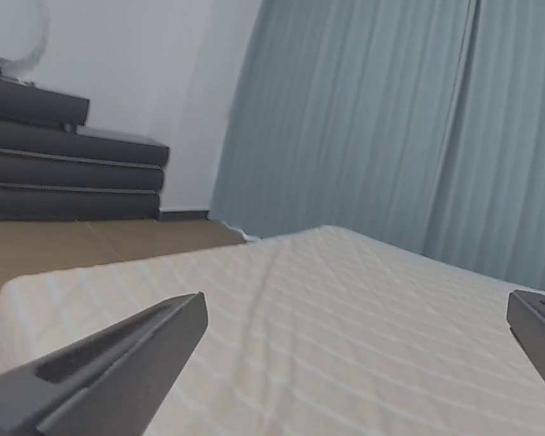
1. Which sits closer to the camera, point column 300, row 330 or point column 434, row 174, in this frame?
point column 300, row 330
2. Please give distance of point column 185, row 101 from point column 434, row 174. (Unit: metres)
1.755
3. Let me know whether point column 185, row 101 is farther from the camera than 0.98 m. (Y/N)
Y
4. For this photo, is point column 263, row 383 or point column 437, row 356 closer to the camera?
point column 263, row 383
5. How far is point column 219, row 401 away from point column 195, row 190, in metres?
2.255
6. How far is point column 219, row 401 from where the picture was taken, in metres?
0.502
